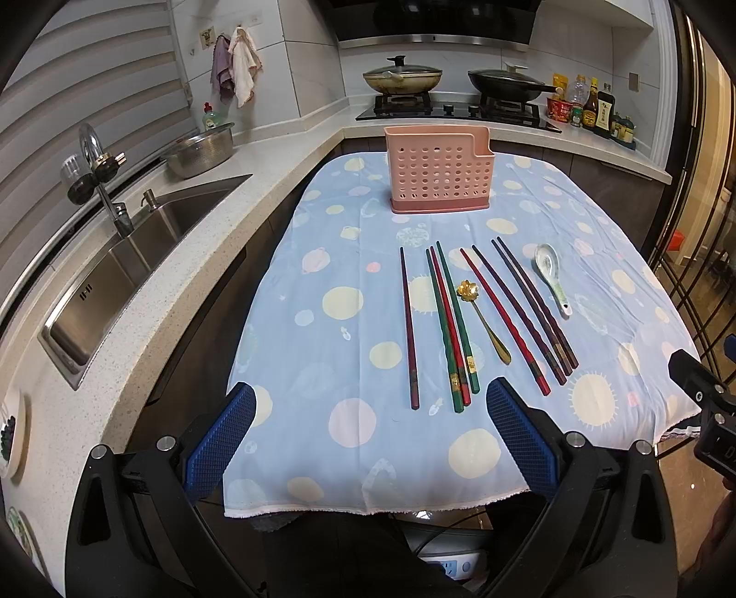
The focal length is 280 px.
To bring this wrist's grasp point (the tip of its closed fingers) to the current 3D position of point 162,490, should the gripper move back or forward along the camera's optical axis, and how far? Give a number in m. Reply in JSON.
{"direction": "back", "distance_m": 0.087}

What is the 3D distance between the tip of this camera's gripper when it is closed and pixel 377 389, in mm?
143

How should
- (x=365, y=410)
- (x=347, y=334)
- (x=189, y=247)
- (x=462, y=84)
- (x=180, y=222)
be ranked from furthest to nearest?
(x=462, y=84), (x=180, y=222), (x=189, y=247), (x=347, y=334), (x=365, y=410)

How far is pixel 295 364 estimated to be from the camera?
292mm

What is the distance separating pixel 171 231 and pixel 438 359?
80.7 centimetres

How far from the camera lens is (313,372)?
28.3 cm

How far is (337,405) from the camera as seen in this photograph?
0.256 metres

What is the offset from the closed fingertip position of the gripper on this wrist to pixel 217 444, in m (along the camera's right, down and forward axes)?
(-0.049, 0.013, -0.057)

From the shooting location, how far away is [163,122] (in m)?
0.667

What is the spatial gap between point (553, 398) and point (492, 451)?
86 millimetres

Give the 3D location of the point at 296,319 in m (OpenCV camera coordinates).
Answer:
(-0.087, 0.026, 0.333)

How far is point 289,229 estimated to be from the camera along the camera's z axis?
0.479m

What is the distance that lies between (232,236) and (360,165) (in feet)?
1.273

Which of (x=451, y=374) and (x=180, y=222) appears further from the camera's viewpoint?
(x=180, y=222)

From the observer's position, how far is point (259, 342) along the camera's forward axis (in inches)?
12.48

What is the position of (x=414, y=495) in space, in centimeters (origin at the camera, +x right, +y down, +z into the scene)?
(3.8, 16.4, 19.3)

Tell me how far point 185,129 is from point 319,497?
1214mm

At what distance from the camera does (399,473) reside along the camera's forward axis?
20.6 centimetres

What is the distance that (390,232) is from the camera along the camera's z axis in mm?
435

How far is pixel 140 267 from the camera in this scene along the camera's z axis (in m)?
0.597

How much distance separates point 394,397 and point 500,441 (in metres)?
0.109

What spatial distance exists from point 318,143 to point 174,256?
50.4cm

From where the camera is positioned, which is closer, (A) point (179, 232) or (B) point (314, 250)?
(B) point (314, 250)

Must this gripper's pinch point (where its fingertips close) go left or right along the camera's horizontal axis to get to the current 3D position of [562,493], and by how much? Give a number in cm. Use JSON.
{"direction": "right", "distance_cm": 4.7}

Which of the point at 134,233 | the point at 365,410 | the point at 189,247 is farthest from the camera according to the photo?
the point at 134,233

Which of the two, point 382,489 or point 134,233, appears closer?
point 382,489

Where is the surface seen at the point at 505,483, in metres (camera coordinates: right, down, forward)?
(0.117, 0.159, 0.184)
